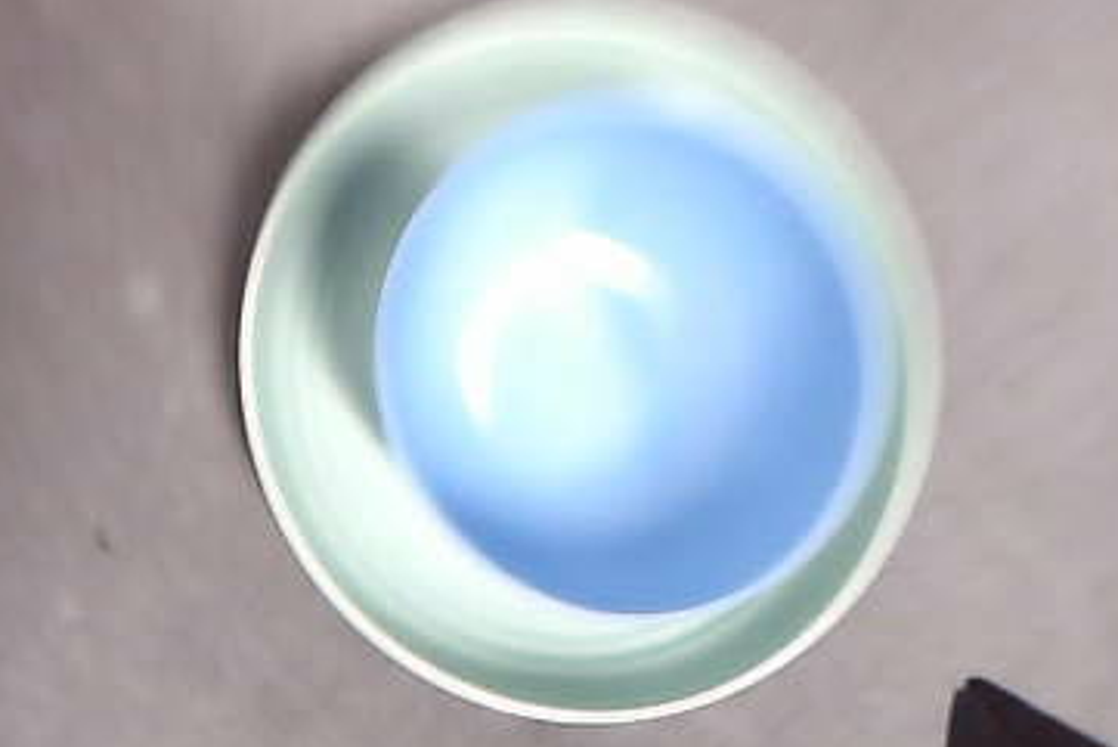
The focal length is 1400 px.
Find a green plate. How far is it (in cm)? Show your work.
Pixel: (435, 605)
Endpoints: (243, 356), (939, 356)
Size in the image = 939 − 243 = 696 px
Physical size ≈ 21.7 cm
Distance from the camera = focal length × physical size / size in the image = 1400 × 21.7 / 696 = 43.6 cm
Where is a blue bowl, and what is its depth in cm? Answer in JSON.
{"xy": [642, 370], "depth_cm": 41.8}
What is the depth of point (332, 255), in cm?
40.6
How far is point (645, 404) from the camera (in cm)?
41.6
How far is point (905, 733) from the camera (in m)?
0.428
